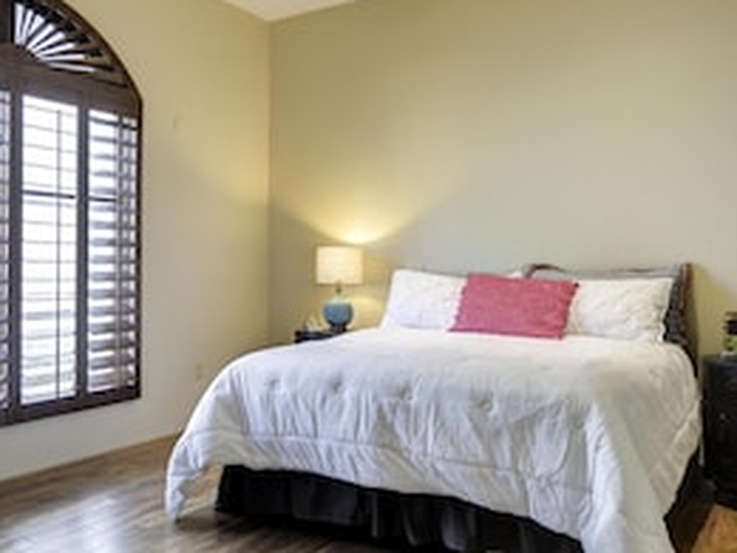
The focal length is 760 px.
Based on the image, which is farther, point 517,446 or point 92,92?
point 92,92

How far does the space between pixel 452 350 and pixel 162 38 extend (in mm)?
2764

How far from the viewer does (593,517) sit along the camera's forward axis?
2.59 metres

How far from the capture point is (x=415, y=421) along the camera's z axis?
290cm

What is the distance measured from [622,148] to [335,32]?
2.12m

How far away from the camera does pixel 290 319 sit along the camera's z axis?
18.6 feet

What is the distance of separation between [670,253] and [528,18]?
5.31ft

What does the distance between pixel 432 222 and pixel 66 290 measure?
93.9 inches

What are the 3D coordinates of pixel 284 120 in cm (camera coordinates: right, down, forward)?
(-66, -117, 565)

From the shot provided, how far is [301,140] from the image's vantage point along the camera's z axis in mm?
5588

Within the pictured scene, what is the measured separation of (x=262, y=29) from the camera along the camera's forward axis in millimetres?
5678

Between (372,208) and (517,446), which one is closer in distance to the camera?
(517,446)

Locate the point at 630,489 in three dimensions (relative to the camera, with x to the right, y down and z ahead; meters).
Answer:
(0.79, 0.67, 2.57)

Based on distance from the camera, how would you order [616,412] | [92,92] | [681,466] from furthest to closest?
[92,92] → [681,466] → [616,412]

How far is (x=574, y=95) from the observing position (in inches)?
185

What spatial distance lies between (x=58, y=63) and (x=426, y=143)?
2.40 m

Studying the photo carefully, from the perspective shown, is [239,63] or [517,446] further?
[239,63]

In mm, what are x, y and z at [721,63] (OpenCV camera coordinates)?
(1789, -1116, 4367)

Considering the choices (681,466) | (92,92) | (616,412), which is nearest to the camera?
(616,412)

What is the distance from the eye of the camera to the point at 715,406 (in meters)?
3.90

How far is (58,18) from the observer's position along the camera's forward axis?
3.88 metres

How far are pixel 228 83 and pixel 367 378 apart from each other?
3.05 m

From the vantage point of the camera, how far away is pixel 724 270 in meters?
4.35
